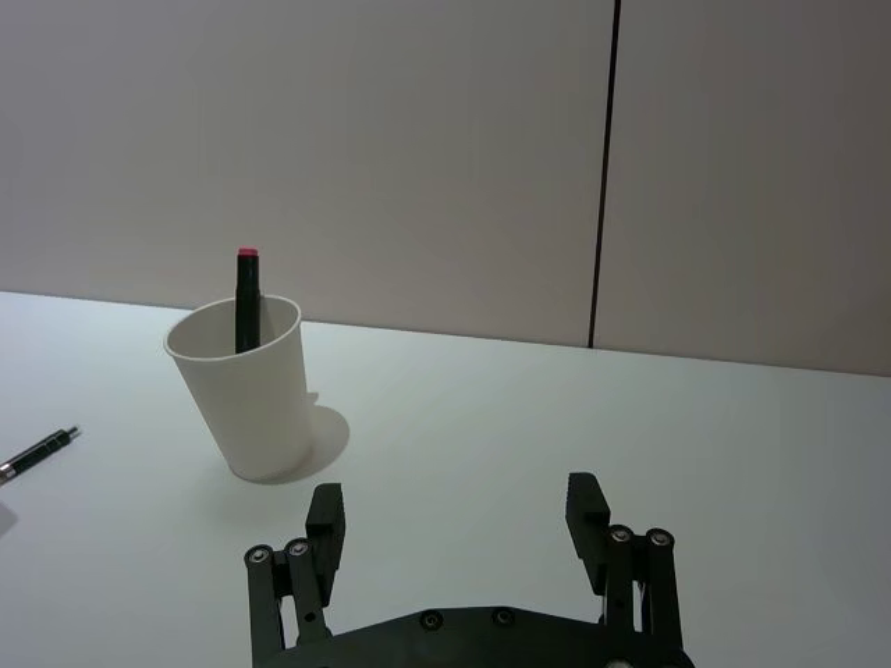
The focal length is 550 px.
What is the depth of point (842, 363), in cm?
46.9
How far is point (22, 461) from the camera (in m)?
0.420
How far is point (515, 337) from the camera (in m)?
0.549
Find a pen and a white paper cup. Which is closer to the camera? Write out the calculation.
Pen: pixel (63, 437), depth ≈ 44.4 cm
White paper cup: pixel (248, 395), depth ≈ 35.0 cm
Depths: 35.0 < 44.4
Closer: white paper cup
